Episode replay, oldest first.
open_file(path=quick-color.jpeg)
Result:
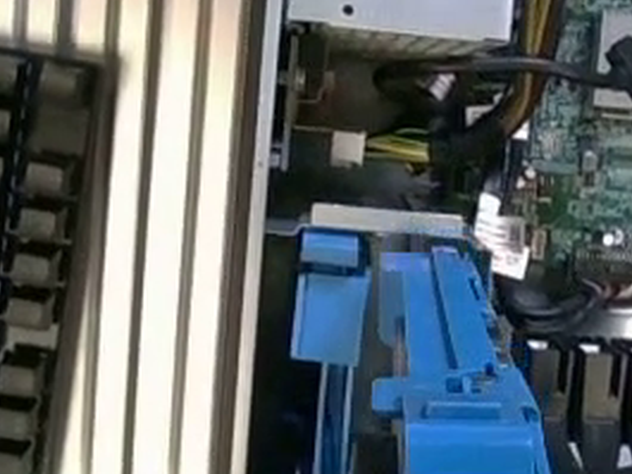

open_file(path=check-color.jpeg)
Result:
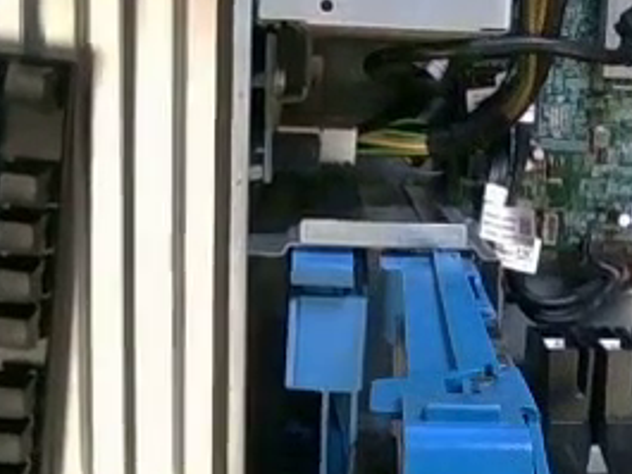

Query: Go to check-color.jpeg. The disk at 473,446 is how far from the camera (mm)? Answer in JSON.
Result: {"result_mm": 121}
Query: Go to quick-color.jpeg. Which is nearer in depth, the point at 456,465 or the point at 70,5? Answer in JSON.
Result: {"result": "point at 456,465"}
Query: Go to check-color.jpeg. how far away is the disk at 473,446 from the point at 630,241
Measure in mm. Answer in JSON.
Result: {"result_mm": 293}
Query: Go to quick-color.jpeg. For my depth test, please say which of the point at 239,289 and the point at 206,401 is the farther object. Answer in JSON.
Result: {"result": "point at 206,401"}
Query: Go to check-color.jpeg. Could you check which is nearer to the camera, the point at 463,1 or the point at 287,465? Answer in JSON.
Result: {"result": "point at 463,1"}
